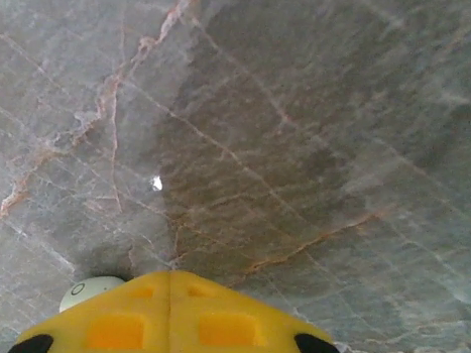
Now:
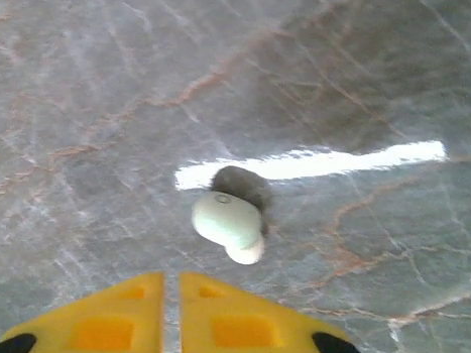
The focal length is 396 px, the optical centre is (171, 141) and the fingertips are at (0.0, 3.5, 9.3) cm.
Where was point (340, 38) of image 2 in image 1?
[112, 153]
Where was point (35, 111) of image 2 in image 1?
out of view
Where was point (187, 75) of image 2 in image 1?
out of view
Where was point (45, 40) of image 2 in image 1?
out of view
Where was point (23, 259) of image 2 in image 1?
out of view
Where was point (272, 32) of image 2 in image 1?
[50, 151]
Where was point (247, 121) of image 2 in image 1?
[68, 233]
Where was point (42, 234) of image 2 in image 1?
out of view
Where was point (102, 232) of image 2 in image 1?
out of view
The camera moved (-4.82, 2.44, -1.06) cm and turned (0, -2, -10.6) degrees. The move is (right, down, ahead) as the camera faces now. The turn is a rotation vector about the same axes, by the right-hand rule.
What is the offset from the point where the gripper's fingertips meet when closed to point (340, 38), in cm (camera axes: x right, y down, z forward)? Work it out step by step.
Same point in image 1: (112, 153)
Lens distortion: small
With the camera's turn undone = (112, 153) rotated by (0, 2, 10.6) degrees = (125, 143)
Parallax in x = 125 - 340 = -215 px
Pixels from centre = 125 - 171 = -46 px
Depth = (focal length * move right - pixels from centre * move ahead) / parallax = (396 * (-4.82) - (-46) * (-1.06)) / (-215) = (-1908.72 - 48.76) / (-215) = -1957.48 / (-215) = 9.1 cm
Right of the camera = (x - centre x) * depth / focal length = (340 - 171) * 9.1 / 396 = 3.9 cm
Down from the camera = (y - centre y) * depth / focal length = (38 - 141) * 9.1 / 396 = -2.4 cm
From the fingertips = (right, down, depth) - fingertips = (3.9, -2.4, 9.1) - (0.0, 3.5, 9.3) = (3.9, -5.9, -0.2) cm
Between the fingers? no
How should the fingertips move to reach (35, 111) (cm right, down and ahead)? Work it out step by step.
Same point in image 1: out of view, so can't triangulate
Depth by eye: about 15.1 cm
Right of the camera = (x - centre x) * depth / focal length = (35 - 171) * 15.1 / 396 = -5.2 cm
Down from the camera = (y - centre y) * depth / focal length = (111 - 141) * 15.1 / 396 = -1.1 cm
From the fingertips = (right, down, depth) - fingertips = (-5.2, -1.1, 15.1) - (0.0, 3.5, 9.3) = (-5.2, -4.6, 5.8) cm
Between the fingers? no
